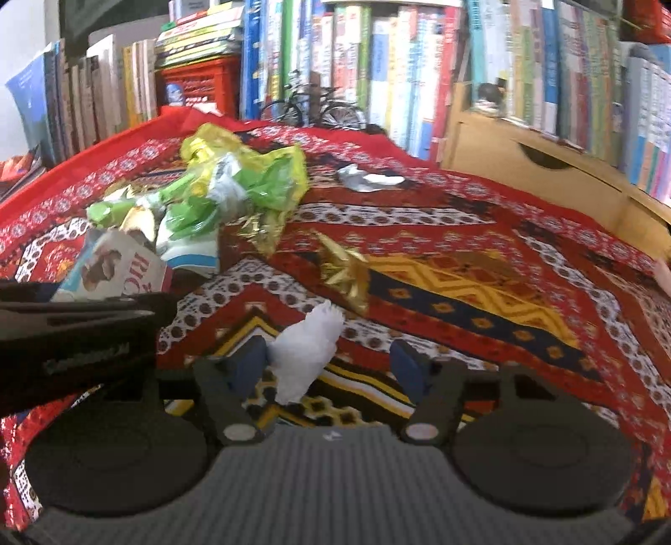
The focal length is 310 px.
<question>distance the surface at (267, 52) and the surface at (274, 163)
A) 16.2 centimetres
B) 31.7 centimetres</question>
<answer>B</answer>
<question>What is the distance between the camera and the surface at (232, 19)?
A) 37.7 centimetres
B) 19.7 centimetres
C) 72.1 centimetres</question>
<answer>A</answer>
<question>Please give distance of the surface at (513, 398) from the surface at (232, 19).
A) 58.4 centimetres
B) 27.0 centimetres</question>
<answer>A</answer>
